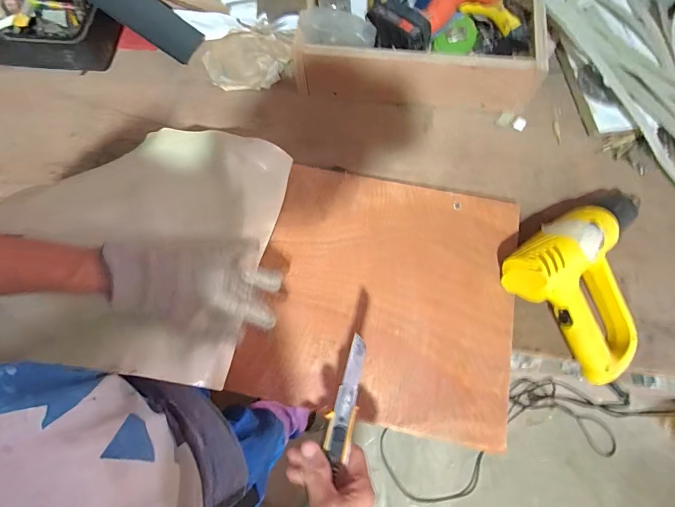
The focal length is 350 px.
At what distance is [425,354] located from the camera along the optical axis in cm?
48.9

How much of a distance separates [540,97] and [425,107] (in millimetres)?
197

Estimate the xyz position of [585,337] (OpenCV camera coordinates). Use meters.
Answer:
(0.324, 0.110, 0.460)

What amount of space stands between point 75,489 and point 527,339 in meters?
0.521

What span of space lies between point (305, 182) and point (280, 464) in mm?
915

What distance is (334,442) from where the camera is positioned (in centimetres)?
36.6

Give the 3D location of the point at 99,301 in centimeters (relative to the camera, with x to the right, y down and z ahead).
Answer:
(-29.6, 5.9, 43.8)

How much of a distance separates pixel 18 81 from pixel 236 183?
0.580 meters

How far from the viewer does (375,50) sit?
0.568 metres

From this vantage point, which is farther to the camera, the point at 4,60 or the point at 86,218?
the point at 4,60

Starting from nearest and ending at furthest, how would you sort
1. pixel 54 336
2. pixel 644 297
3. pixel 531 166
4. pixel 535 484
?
1. pixel 54 336
2. pixel 644 297
3. pixel 531 166
4. pixel 535 484

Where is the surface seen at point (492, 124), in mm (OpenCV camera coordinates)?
(269, -224, 611)

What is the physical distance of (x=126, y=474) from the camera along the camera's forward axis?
30.1 centimetres

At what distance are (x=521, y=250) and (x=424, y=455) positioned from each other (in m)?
0.917

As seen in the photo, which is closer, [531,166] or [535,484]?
[531,166]

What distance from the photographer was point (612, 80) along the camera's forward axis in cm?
59.5

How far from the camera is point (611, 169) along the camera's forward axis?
576 millimetres

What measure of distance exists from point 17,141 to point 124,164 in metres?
0.327

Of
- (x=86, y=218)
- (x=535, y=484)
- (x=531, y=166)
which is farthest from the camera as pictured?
(x=535, y=484)

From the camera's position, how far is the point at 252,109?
26.02 inches

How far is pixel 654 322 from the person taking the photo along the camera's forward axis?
50.0 cm

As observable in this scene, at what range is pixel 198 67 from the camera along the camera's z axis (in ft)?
2.258

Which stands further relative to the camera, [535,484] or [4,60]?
[535,484]
